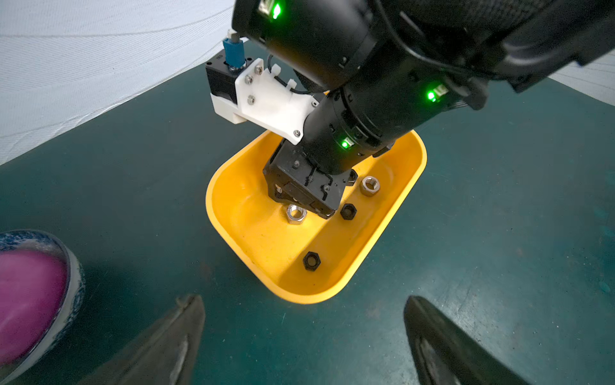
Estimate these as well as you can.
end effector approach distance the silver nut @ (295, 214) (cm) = 16.5
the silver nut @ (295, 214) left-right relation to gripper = left
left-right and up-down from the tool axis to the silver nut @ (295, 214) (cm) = left 1.1 / down 6.4
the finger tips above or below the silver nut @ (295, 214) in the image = below
